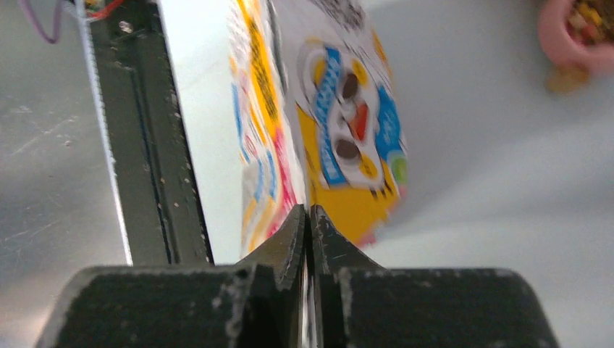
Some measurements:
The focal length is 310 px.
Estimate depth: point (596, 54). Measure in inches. 12.4 inches, roughly.
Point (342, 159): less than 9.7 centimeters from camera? no
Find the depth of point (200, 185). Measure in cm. Maybe 44.7 centimeters.
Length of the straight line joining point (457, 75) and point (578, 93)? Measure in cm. It comes to 14.2 centimeters.
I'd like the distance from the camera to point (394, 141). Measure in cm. Roughly 26.5 centimeters.
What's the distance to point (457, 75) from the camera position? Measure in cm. Approximately 39.5 centimeters.
